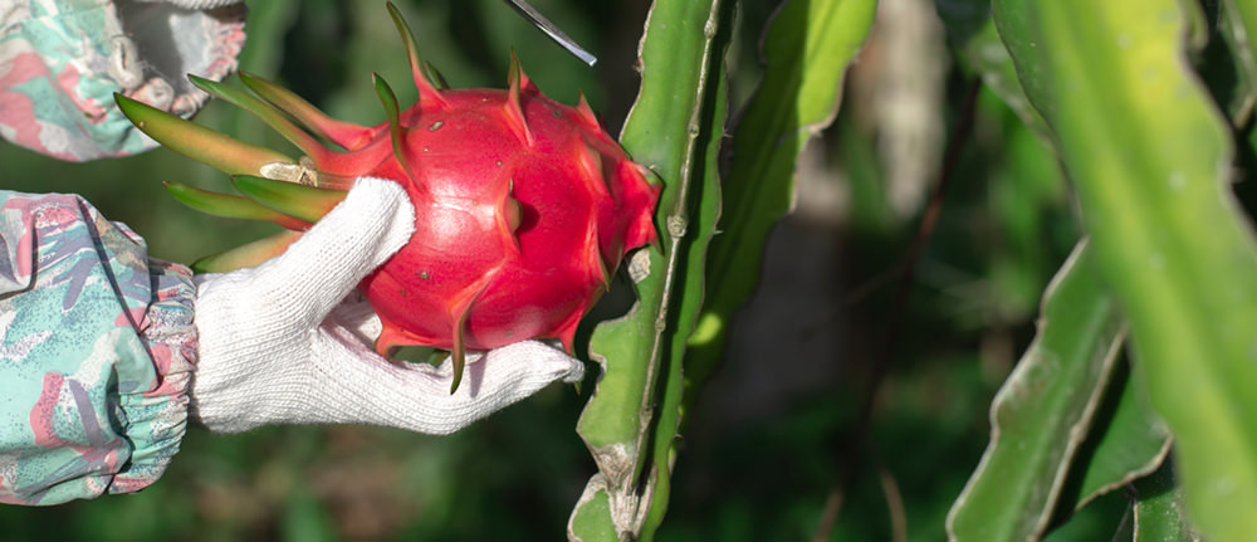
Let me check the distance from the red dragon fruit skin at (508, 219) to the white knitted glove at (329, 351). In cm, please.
12.3 cm
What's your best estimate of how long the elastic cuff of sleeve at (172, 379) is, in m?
0.092 m
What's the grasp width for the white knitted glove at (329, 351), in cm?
10.4 cm
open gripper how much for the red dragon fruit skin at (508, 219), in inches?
4.0 in
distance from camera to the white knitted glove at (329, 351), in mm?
558 mm
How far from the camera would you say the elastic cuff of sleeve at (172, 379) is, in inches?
20.8 in
